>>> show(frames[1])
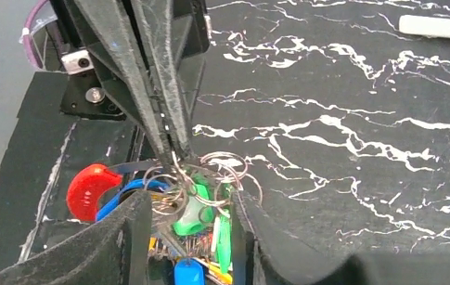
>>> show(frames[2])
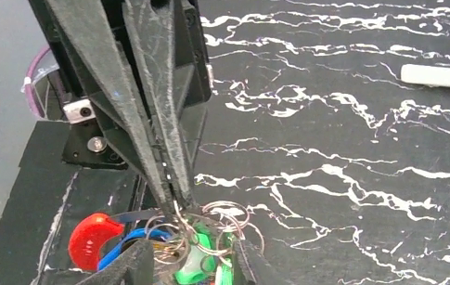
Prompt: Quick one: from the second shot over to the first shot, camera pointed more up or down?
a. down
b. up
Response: a

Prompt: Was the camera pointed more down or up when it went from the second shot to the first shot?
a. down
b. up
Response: a

